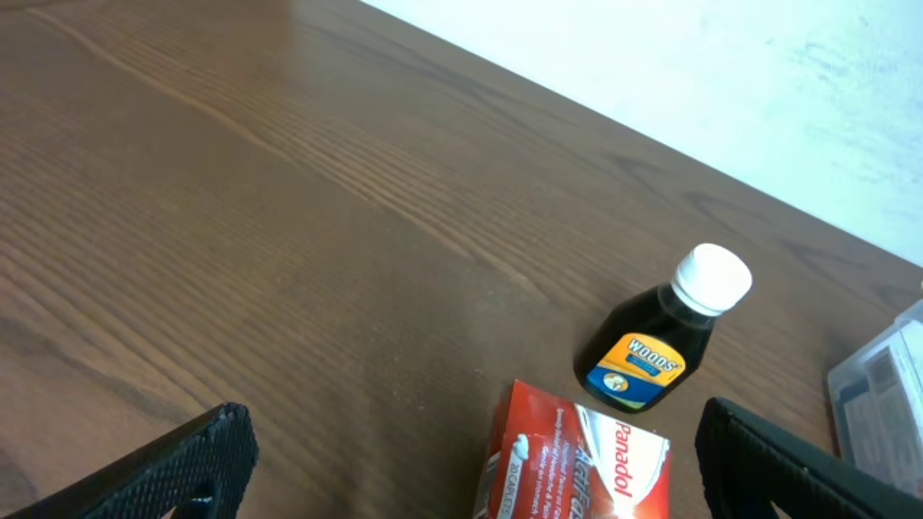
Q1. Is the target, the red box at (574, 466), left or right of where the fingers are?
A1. Right.

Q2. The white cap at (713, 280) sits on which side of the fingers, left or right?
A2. Right.

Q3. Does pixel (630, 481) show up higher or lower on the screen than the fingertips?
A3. Lower.

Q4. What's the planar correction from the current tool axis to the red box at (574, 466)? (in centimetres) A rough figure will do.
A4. Right 5 cm / down 11 cm.

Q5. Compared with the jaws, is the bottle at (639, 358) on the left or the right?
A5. Right.

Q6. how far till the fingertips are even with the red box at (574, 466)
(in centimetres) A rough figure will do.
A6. Approx. 8 cm.

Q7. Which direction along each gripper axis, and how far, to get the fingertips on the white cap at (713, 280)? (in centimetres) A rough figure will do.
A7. Right 11 cm / down 3 cm / forward 12 cm.

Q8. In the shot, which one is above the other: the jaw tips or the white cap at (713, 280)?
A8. The white cap at (713, 280).

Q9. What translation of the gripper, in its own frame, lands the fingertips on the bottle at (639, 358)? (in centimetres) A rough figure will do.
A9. Right 9 cm / down 8 cm / forward 13 cm.

